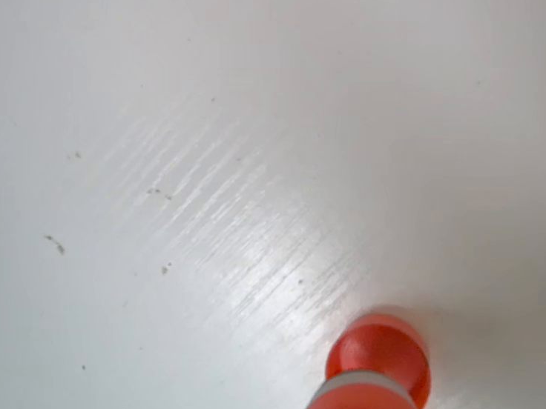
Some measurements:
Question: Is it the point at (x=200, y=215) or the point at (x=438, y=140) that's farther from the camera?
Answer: the point at (x=200, y=215)

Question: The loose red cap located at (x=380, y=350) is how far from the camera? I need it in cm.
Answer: 11.7 cm

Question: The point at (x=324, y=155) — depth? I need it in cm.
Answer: 12.5 cm

